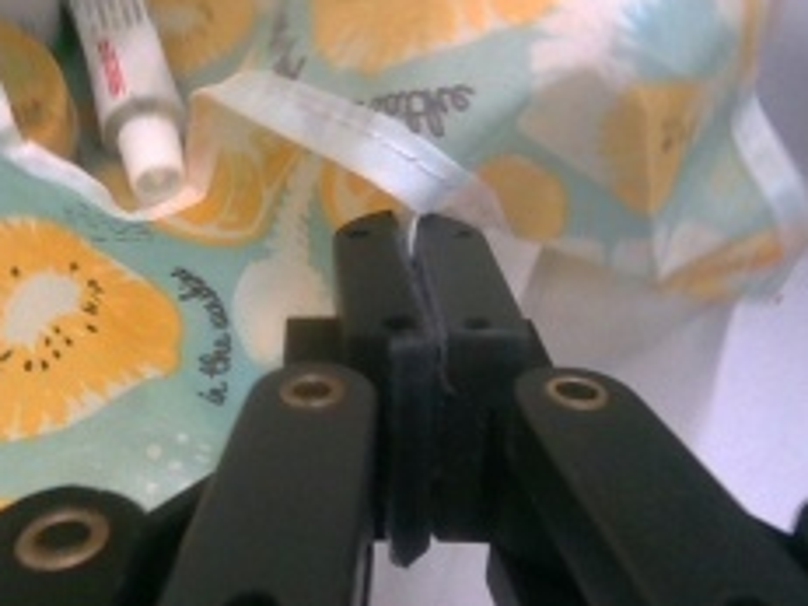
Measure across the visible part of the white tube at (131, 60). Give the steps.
Actual span ≈ 1.8 cm
Edge pixels: (91, 72), (162, 52)
Span in the image = √((162 − 91)² + (72 − 52)²) = 74 px
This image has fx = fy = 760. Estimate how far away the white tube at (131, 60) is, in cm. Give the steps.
Depth = focal length × actual span / span in the image = 760 × 1.8 / 74 = 18.5 cm
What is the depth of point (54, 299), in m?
0.174
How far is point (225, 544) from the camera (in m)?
0.061
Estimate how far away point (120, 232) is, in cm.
18.2
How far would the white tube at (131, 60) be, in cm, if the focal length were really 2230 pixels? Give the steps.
Depth = focal length × actual span / span in the image = 2230 × 1.8 / 74 = 54.2 cm
